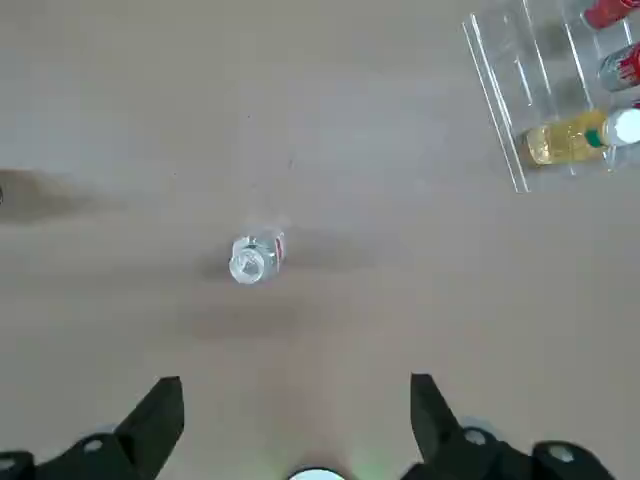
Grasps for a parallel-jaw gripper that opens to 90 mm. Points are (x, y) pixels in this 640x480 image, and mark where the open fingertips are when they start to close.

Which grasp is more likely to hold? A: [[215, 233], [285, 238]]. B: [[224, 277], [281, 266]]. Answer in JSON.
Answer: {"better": "B", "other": "misses"}

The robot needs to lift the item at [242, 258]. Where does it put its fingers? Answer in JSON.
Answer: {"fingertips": [[233, 245], [273, 282]]}

